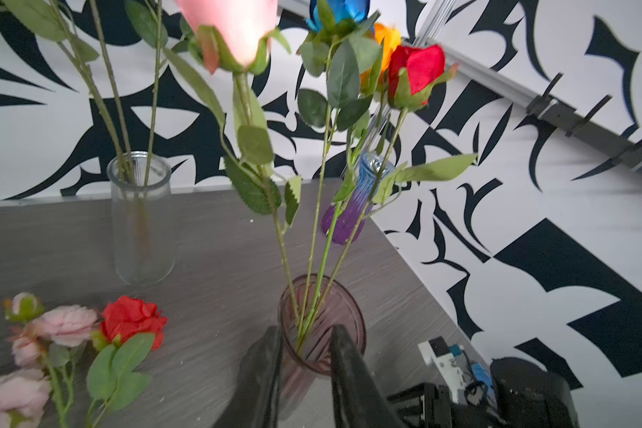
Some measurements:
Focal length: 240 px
Is the gripper's right side, from the camera's view, the side facing the red bloom @ 131,317?
no
Suppose the frilly pink bloom @ 66,323 moved straight down the image without any sideways drift. Would it end up in the left half of the frame?
yes
If you cut the photo in half but wanted to keep the frilly pink bloom @ 66,323, which half would you throw away, left or right?
right
